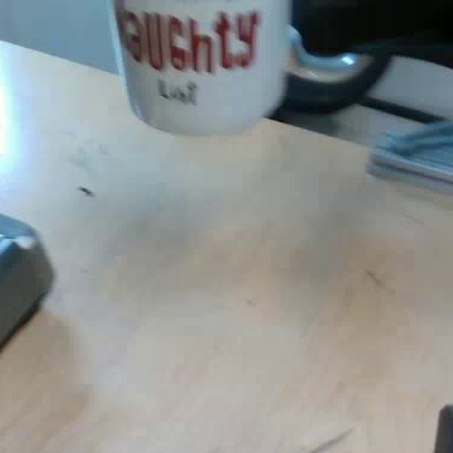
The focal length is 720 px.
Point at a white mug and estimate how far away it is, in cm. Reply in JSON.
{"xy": [201, 62], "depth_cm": 30.8}
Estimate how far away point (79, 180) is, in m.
0.576
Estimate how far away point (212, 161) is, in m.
0.602
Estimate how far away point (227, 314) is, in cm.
48.9
